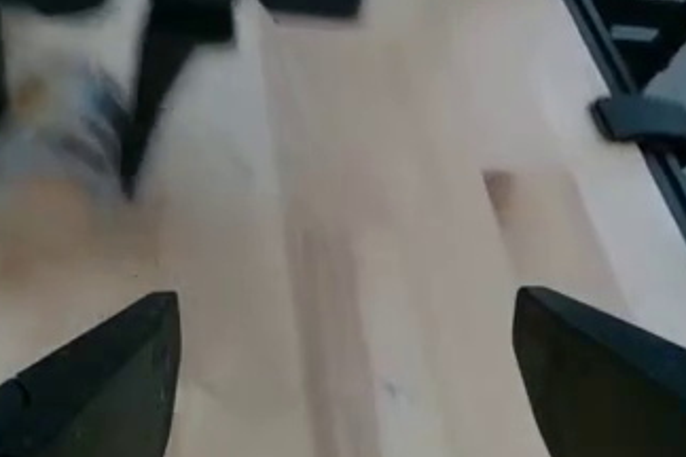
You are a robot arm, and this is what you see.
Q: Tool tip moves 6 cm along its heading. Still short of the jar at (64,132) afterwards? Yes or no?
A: Yes
